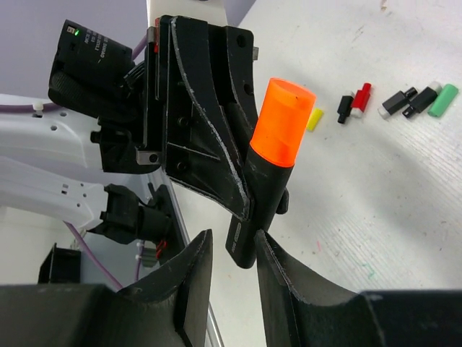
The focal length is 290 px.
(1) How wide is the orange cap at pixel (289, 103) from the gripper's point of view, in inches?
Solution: That'd be about 0.8 inches.
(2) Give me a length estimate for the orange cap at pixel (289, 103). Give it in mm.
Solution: Looks like 34 millimeters.
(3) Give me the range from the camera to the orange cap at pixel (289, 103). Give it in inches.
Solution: 4.5 inches from the camera.
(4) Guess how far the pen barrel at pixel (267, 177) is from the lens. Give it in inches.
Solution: 5.1 inches or so.
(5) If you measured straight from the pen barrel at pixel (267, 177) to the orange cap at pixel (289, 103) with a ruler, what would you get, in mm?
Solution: About 35 millimeters apart.
